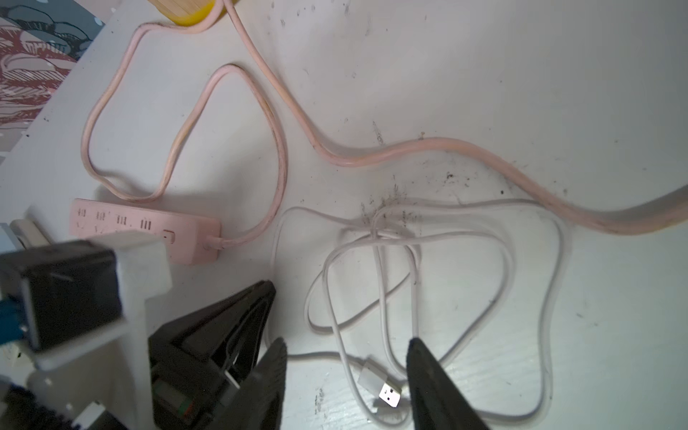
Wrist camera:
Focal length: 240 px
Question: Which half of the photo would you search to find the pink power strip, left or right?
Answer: left

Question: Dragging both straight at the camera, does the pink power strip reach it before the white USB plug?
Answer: no

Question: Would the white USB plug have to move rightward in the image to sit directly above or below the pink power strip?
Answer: no

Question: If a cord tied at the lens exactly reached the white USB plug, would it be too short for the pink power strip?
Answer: yes

